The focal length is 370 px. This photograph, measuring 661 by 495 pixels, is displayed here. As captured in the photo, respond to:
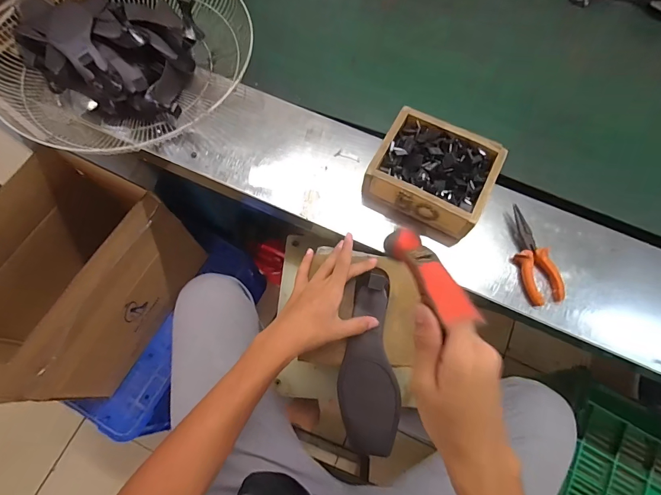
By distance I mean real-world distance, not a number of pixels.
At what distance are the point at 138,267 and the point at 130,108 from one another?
0.340m

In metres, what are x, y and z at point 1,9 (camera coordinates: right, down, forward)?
(-0.568, -0.412, 0.636)

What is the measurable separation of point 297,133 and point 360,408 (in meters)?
0.453

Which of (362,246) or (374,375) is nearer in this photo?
(374,375)

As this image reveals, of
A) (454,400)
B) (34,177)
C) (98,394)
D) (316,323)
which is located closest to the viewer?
(454,400)

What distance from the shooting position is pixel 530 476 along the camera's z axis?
0.575 meters

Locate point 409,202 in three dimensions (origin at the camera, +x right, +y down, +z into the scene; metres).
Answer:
(0.121, -0.069, 0.564)

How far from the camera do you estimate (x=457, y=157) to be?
0.570 metres

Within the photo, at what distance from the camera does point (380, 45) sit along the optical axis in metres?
0.844

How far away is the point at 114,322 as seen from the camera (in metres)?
0.810

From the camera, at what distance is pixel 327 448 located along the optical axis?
1.163 m

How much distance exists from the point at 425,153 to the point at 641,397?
3.270 ft

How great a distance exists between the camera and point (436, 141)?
1.906 feet

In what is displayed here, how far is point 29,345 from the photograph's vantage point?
0.645 m

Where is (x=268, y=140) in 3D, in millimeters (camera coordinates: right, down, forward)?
(-109, -187, 644)

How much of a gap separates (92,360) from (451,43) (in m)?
1.054

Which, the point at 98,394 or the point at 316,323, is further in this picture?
the point at 98,394

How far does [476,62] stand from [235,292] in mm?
684

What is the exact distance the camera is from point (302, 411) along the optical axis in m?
0.851

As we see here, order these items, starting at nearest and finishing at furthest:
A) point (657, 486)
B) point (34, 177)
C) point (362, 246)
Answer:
point (362, 246)
point (657, 486)
point (34, 177)

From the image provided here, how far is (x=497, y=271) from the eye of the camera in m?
0.579

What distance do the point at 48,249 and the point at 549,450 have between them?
1150 mm

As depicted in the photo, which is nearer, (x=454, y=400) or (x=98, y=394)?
(x=454, y=400)
